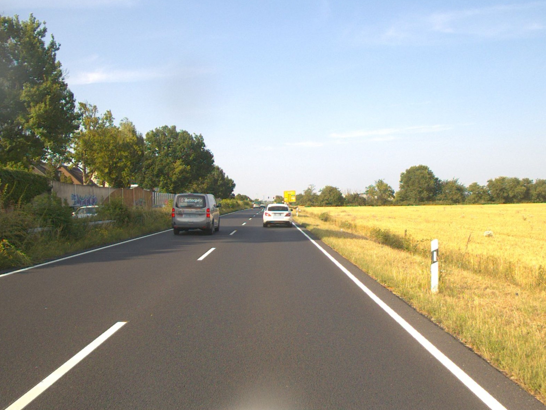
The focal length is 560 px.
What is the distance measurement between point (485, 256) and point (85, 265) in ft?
40.8

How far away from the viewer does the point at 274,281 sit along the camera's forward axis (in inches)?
432

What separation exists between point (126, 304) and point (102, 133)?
7253 centimetres

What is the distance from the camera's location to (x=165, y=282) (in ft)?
35.2

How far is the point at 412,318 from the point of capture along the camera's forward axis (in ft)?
24.4

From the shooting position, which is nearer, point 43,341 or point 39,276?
point 43,341

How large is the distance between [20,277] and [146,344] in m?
6.53

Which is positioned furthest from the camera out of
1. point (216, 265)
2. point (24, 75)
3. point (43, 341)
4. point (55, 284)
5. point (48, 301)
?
point (24, 75)

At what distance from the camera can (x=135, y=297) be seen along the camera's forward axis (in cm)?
911

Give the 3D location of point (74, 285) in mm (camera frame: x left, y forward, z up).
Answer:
(3572, 10239, -1388)

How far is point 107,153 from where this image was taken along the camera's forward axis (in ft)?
238

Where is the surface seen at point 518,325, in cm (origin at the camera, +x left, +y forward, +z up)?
(-321, 730, -150)

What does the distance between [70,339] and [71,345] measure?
30 cm

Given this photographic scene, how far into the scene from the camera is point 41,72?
157ft

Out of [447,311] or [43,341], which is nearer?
[43,341]

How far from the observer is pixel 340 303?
846 centimetres

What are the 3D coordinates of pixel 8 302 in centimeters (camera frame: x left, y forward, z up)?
(401, 862, -140)

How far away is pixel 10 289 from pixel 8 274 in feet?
6.87

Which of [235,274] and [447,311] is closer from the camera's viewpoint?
[447,311]

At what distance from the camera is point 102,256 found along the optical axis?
52.1 feet

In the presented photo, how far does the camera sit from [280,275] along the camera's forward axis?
11916 millimetres

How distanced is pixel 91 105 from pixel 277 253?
64.5 metres

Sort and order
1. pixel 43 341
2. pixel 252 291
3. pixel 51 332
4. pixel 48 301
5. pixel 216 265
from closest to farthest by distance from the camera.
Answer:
1. pixel 43 341
2. pixel 51 332
3. pixel 48 301
4. pixel 252 291
5. pixel 216 265
